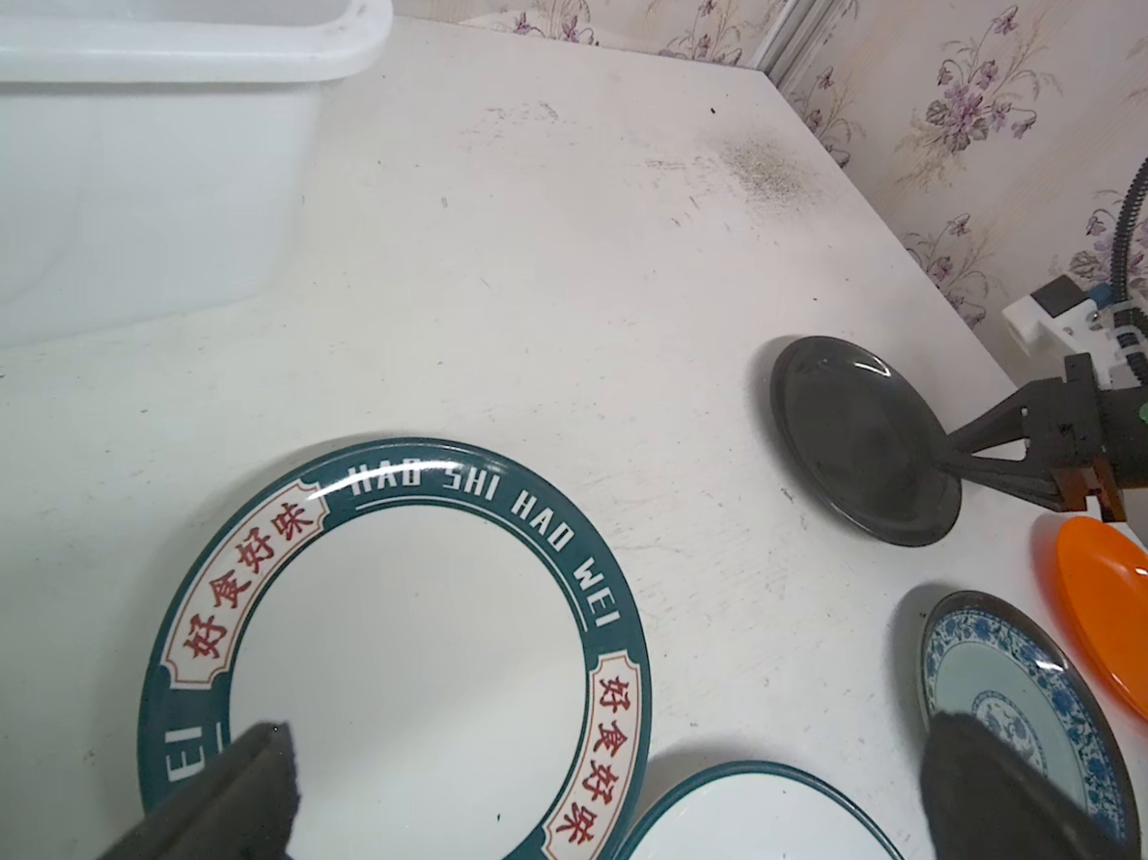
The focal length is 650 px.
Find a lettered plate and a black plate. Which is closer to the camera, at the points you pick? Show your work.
Lettered plate: pixel (406, 606), depth ≈ 26.0 cm
Black plate: pixel (863, 433), depth ≈ 46.2 cm
Depths: 26.0 < 46.2
Answer: lettered plate
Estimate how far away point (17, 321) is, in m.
0.233
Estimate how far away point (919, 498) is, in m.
0.440
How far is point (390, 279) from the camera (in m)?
0.352
